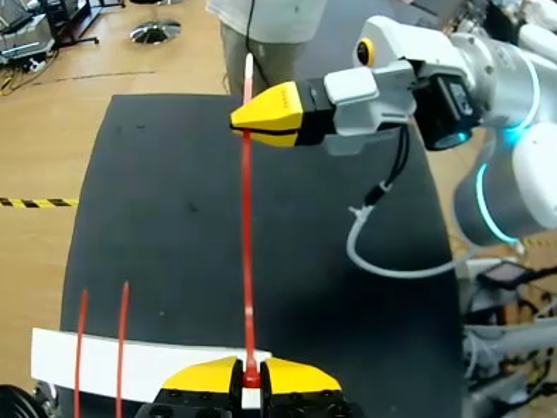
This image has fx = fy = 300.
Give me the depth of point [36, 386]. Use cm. approx. 77.8cm
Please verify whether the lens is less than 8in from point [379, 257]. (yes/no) no
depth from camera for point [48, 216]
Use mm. approx. 1110mm
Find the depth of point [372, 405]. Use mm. approx. 373mm
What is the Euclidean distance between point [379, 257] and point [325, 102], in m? approx. 0.368m
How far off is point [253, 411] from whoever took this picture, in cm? approx. 34.3cm
